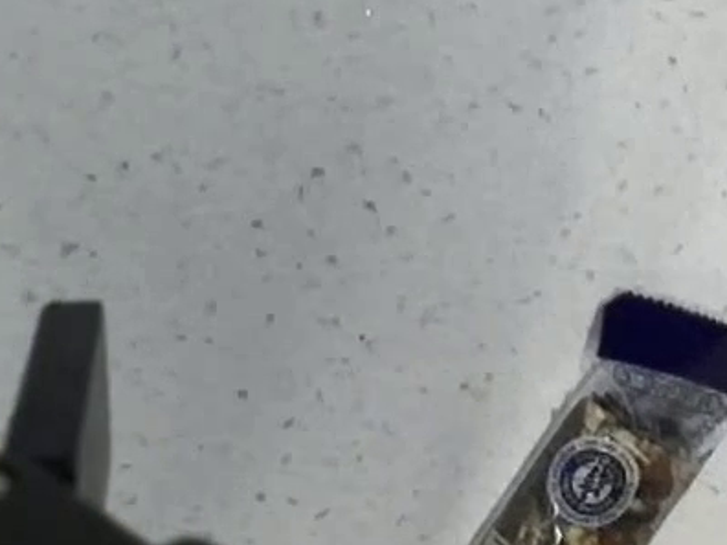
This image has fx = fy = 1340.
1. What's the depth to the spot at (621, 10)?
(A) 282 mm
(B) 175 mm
A
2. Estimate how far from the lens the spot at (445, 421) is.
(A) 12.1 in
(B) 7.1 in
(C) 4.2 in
A
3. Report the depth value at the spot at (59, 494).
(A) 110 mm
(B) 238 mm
A
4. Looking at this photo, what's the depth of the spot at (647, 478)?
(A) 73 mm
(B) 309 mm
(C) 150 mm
B
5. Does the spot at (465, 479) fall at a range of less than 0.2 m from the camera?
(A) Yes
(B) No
B
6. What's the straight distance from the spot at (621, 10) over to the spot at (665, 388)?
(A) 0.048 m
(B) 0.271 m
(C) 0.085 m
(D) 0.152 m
C
